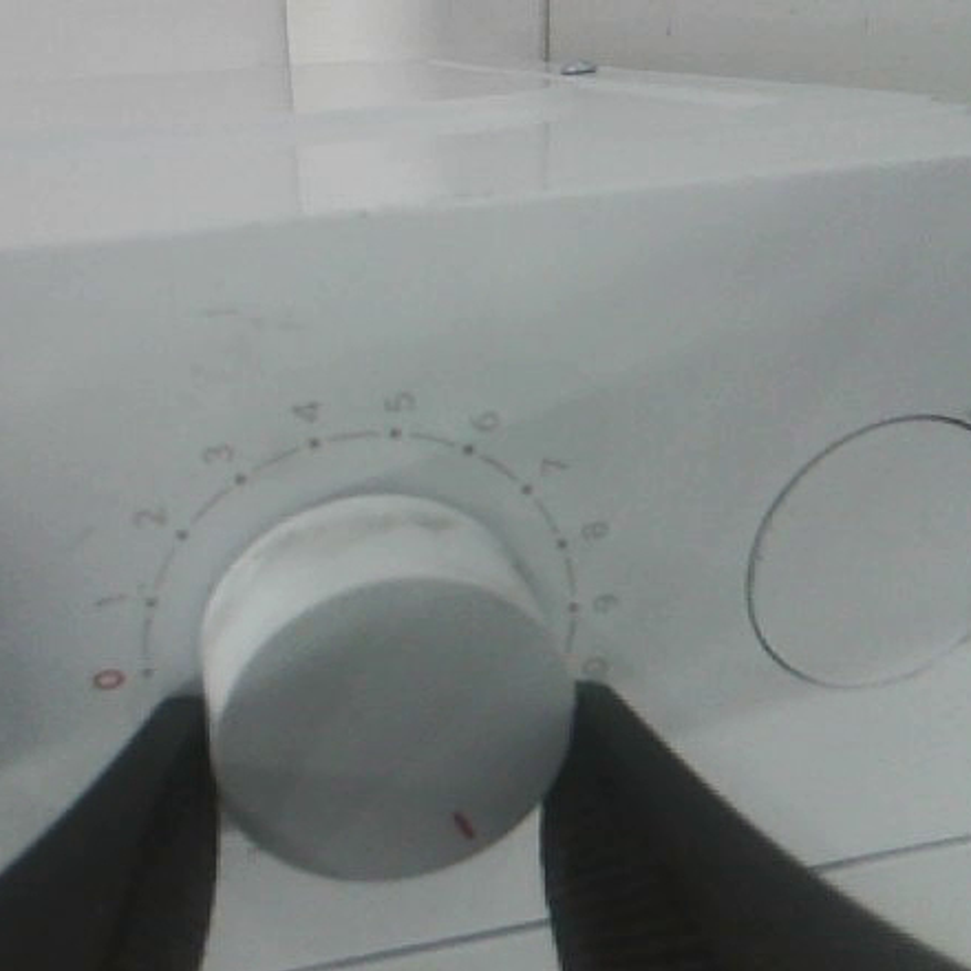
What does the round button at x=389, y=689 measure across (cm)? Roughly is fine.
3 cm
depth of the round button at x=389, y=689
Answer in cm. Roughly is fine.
11 cm
